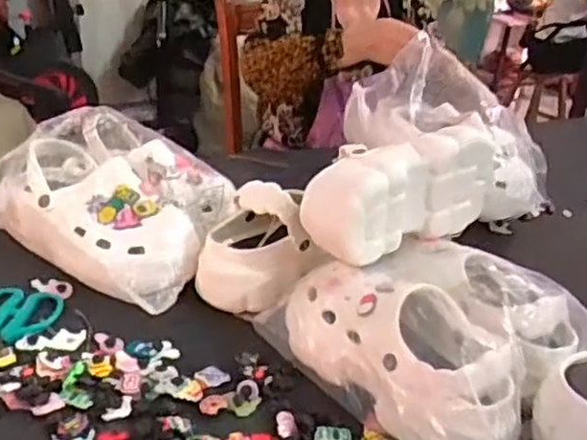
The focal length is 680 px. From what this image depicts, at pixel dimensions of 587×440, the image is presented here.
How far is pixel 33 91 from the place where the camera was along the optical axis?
2.730 metres

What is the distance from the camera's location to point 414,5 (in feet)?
4.694

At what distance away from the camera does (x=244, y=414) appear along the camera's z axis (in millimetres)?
607

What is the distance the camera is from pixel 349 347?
0.614 meters

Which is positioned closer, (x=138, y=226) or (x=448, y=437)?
(x=448, y=437)

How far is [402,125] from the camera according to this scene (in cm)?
100.6

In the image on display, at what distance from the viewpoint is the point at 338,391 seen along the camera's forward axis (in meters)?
0.624

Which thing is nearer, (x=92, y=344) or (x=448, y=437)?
(x=448, y=437)

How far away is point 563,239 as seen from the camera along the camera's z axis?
107.6 cm

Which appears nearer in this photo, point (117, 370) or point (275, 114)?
point (117, 370)

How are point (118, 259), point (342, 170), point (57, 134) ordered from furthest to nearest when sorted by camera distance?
point (57, 134), point (118, 259), point (342, 170)

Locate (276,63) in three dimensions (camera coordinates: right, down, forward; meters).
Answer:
(-0.031, -0.282, 1.230)

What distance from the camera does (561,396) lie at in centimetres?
54.0

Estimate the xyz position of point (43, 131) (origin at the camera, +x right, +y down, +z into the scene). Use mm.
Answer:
(-297, -105, 823)

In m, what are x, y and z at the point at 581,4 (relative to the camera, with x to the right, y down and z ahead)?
(1.122, -0.841, 2.621)

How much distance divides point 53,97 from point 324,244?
2.350 metres

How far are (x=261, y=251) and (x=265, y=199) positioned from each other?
2.18 inches

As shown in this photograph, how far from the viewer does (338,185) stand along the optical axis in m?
0.650

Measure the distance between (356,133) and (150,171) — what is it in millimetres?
358

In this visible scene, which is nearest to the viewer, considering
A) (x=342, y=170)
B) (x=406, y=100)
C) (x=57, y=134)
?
(x=342, y=170)

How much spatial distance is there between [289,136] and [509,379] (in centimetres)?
98.8

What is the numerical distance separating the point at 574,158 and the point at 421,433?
1111 millimetres

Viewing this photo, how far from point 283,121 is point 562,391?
3.355 feet
